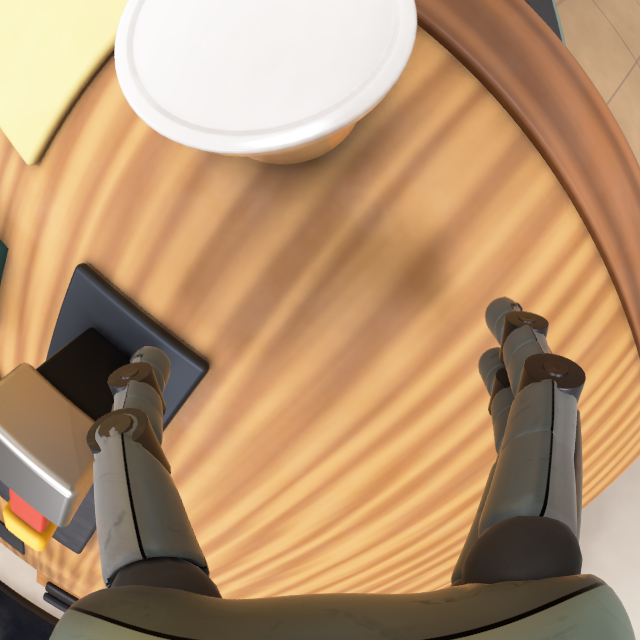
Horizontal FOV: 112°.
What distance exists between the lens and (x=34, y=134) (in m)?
0.14

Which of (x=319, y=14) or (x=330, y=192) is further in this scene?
(x=330, y=192)

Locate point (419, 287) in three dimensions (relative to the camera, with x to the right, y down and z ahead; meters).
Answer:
(0.061, -0.020, 0.194)

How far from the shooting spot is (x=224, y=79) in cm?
7.3

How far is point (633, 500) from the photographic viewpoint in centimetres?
74.6

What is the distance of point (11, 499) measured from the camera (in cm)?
13.2

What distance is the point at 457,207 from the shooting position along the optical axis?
0.17 meters

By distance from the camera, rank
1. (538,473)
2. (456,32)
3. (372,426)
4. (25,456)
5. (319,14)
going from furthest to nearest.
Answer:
(372,426)
(456,32)
(25,456)
(319,14)
(538,473)

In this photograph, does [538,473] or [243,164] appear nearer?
[538,473]

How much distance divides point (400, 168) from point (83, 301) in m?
0.22

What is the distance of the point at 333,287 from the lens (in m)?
0.19

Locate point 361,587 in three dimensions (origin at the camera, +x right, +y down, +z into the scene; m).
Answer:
(0.061, 0.391, 0.364)

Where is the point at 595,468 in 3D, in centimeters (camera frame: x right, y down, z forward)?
(35.0, 18.9, 28.1)

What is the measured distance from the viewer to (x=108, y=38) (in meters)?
0.12

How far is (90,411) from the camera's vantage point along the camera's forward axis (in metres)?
0.14

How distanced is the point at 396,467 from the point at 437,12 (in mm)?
329

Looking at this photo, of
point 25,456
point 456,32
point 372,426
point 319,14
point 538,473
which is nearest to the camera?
point 538,473

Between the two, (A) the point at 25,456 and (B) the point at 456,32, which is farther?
(B) the point at 456,32

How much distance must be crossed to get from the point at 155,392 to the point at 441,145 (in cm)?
18.8

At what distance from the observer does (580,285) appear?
19.2 cm

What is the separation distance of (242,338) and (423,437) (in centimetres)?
15.9

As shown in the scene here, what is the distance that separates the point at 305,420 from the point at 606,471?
1.385 feet

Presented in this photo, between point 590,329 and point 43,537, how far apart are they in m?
0.47
